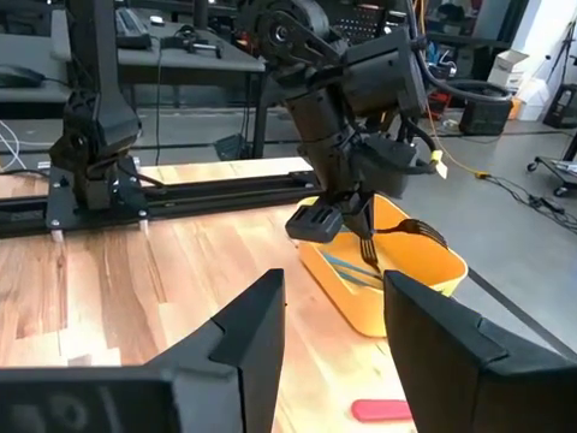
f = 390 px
What's the lateral misalignment of the yellow bin at column 410, row 254 relative to the jaws? (Unit: centimetres) -> 13.4 to the right
how much further does the gripper need to advance to be level with the yellow bin at column 410, row 254
(Unit: centimetres) -> 37.8
Determine whether the fork at column 410, row 226 is within 90 centimeters of the end-effector fingertips. (yes/no) -> yes
